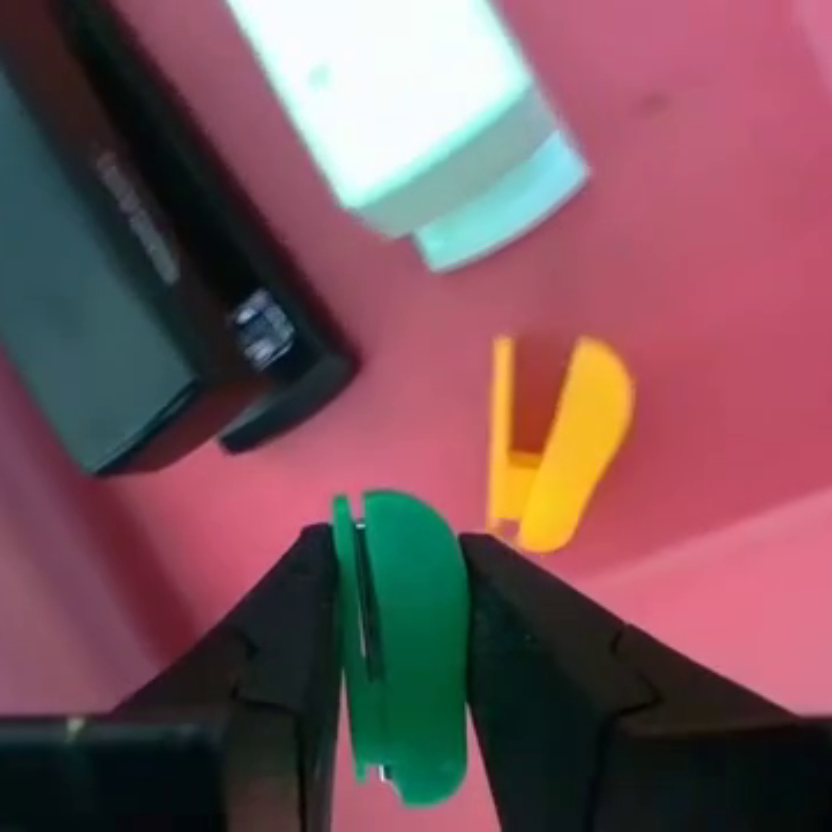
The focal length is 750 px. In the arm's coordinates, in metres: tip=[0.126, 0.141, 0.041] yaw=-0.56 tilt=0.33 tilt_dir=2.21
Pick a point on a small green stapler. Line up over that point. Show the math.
Small green stapler: at (403, 648)
Going straight down, the gripper lands at: (450, 459)
Gap right in the picture: about 0.007 m (as if seen from straight overhead; perspective puts the point's pixel left of the landing spot)
Gap up in the picture: about -0.003 m
Picture right, in the arm's axes = (cos(yaw), sin(yaw)) = (cos(-0.56), sin(-0.56)) = (0.847, -0.531)
Picture up, in the arm's axes = (-sin(yaw), cos(yaw)) = (0.531, 0.847)
Move = gap right * picture right + gap up * picture up = 0.007 * (0.847, -0.531) + (-0.003) * (0.531, 0.847) = (0.004, -0.006) m
Target = tip + move = (0.126, 0.141) + (0.004, -0.006) = (0.130, 0.135) m
Distance to move = sqrt(0.004^2 + (-0.006)^2) = 0.007 m
Lined up before moving (within 0.02 m)? 0.007 < 0.02, so yes
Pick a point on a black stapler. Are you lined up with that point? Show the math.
Black stapler: at (79, 255)
Going straight down, the gripper lands at: (450, 459)
Gap right in the picture: about -0.048 m
Gap up in the picture: about 0.043 m
Picture right, in the arm's axes = (cos(yaw), sin(yaw)) = (cos(-0.56), sin(-0.56)) = (0.847, -0.531)
Picture up, in the arm's axes = (-sin(yaw), cos(yaw)) = (0.531, 0.847)
Move = gap right * picture right + gap up * picture up = -0.048 * (0.847, -0.531) + 0.043 * (0.531, 0.847) = (-0.018, 0.062) m
Target = tip + move = (0.126, 0.141) + (-0.018, 0.062) = (0.108, 0.203) m
Distance to move = sqrt((-0.018)^2 + 0.062^2) = 0.065 m
Lined up (within 0.02 m)? 0.065 >= 0.02, so no
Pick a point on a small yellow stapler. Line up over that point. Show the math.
Small yellow stapler: at (555, 440)
Going straight down, the gripper lands at: (450, 459)
Gap right in the picture: about 0.021 m
Gap up in the picture: about 0.010 m
Picture right, in the arm's axes = (cos(yaw), sin(yaw)) = (cos(-0.56), sin(-0.56)) = (0.847, -0.531)
Picture up, in the arm's axes = (-sin(yaw), cos(yaw)) = (0.531, 0.847)
Move = gap right * picture right + gap up * picture up = 0.021 * (0.847, -0.531) + 0.010 * (0.531, 0.847) = (0.023, -0.003) m
Target = tip + move = (0.126, 0.141) + (0.023, -0.003) = (0.149, 0.138) m
Distance to move = sqrt(0.023^2 + (-0.003)^2) = 0.023 m
Lined up before moving (within 0.02 m)? 0.023 >= 0.02, so no
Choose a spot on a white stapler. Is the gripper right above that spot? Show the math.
White stapler: at (424, 105)
Going straight down, the gripper lands at: (450, 459)
Gap right in the picture: about 0.004 m
Gap up in the picture: about 0.060 m
Picture right, in the arm's axes = (cos(yaw), sin(yaw)) = (cos(-0.56), sin(-0.56)) = (0.847, -0.531)
Picture up, in the arm's axes = (-sin(yaw), cos(yaw)) = (0.531, 0.847)
Move = gap right * picture right + gap up * picture up = 0.004 * (0.847, -0.531) + 0.060 * (0.531, 0.847) = (0.035, 0.049) m
Target = tip + move = (0.126, 0.141) + (0.035, 0.049) = (0.161, 0.190) m
Distance to move = sqrt(0.035^2 + 0.049^2) = 0.060 m
Lined up (within 0.02 m)? 0.060 >= 0.02, so no
